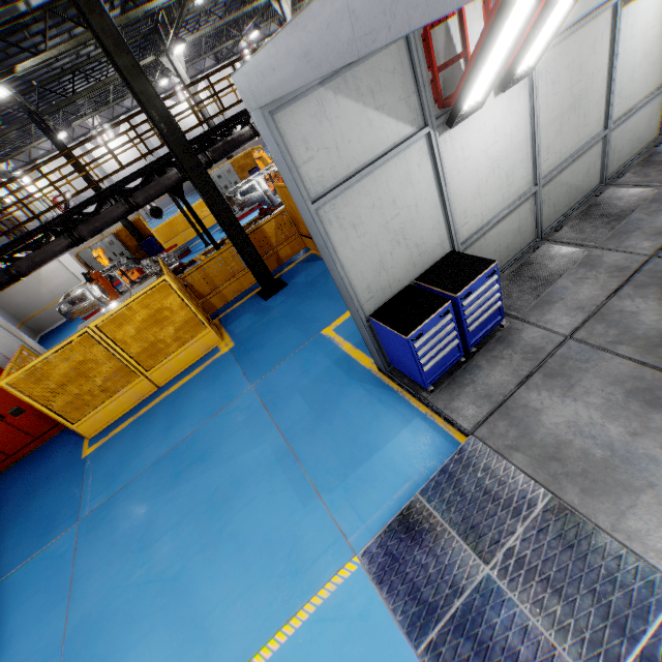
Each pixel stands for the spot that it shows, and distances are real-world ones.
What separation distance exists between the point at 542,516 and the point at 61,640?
259 inches

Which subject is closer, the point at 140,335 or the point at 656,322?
the point at 656,322

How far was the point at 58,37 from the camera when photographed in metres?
13.2

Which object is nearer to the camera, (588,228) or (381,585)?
(381,585)

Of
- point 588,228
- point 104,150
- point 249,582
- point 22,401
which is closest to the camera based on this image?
point 249,582

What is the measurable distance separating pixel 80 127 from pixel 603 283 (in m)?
38.8

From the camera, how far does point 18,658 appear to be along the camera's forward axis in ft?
15.6

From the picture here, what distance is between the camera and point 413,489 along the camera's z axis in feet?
13.7

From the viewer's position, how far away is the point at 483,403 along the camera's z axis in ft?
14.4

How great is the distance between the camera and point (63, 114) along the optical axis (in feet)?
79.5

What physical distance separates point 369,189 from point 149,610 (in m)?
6.27

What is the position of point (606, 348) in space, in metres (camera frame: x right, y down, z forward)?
(3.55, 0.22, 4.26)

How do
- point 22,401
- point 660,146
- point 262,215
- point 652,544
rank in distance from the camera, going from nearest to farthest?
point 652,544
point 660,146
point 22,401
point 262,215

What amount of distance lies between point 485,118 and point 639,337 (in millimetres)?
3543

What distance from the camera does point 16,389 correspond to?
23.3 feet

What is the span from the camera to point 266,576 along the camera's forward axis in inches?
164

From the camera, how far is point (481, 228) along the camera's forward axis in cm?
542

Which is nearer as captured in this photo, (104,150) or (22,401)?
(22,401)

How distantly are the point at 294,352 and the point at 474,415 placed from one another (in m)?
4.06

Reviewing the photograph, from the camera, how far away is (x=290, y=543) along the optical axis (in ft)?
14.2

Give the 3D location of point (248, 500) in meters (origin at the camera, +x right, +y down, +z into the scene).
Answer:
(-1.26, 2.59, 5.06)

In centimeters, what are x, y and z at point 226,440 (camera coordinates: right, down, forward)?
(-197, 205, 621)

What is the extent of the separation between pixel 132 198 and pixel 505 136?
36.0 feet
